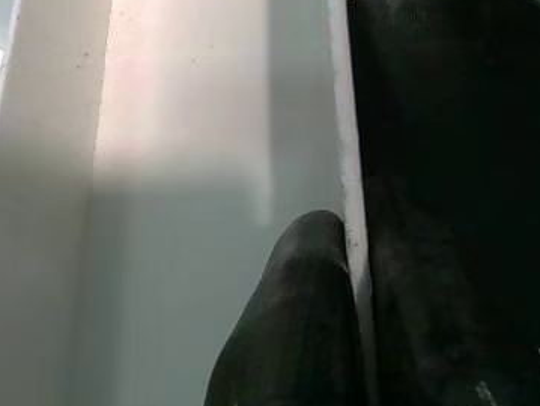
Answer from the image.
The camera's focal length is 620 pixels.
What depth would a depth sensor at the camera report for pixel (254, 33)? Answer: It's about 16.6 centimeters away.
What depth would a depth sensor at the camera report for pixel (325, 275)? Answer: It's about 7.2 centimeters away.
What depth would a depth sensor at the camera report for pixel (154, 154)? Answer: It's about 15.9 centimeters away.
